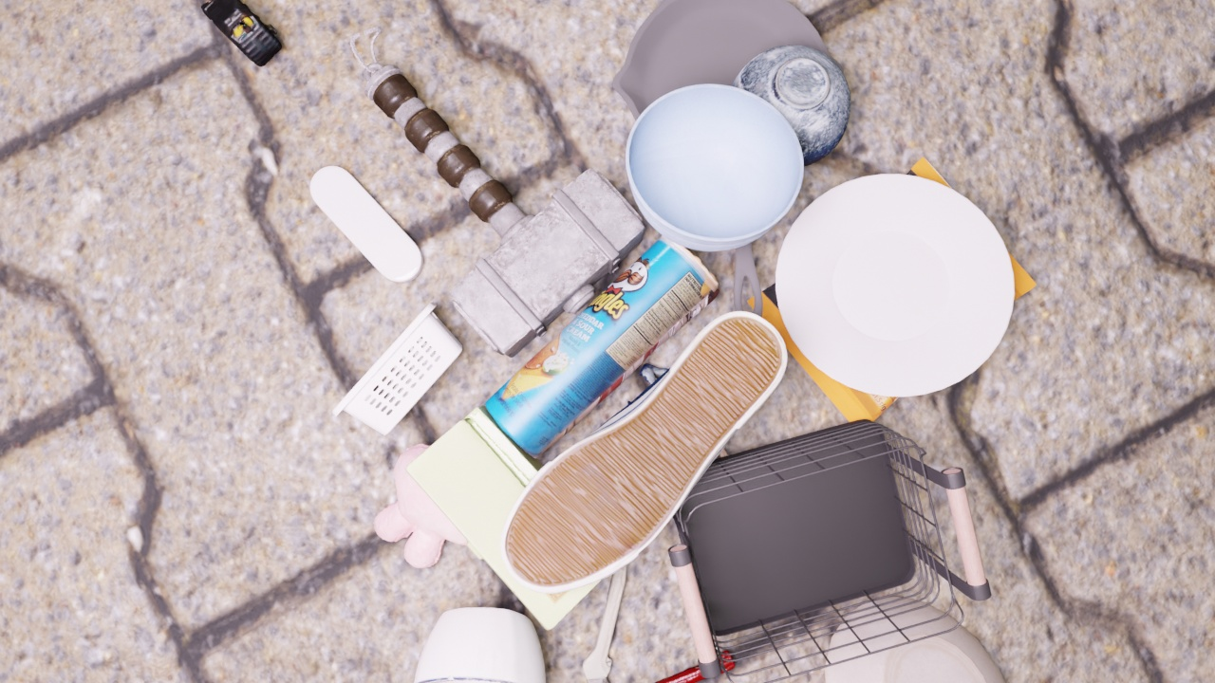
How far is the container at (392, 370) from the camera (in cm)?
79.1
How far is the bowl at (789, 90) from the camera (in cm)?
78.3
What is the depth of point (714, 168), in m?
0.720
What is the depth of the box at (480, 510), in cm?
76.7
